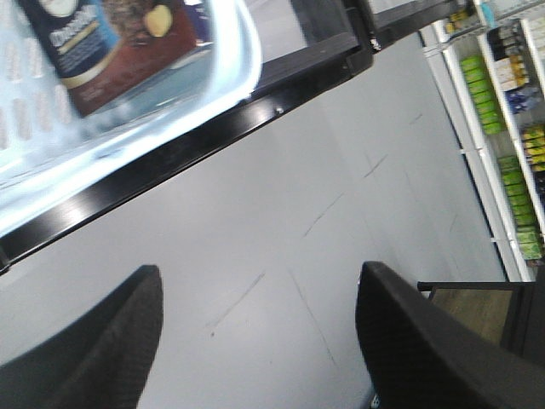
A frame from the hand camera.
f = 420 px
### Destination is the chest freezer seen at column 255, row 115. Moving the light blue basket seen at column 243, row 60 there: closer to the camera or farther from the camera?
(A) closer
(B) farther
(B)

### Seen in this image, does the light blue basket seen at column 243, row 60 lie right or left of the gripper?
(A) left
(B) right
(A)

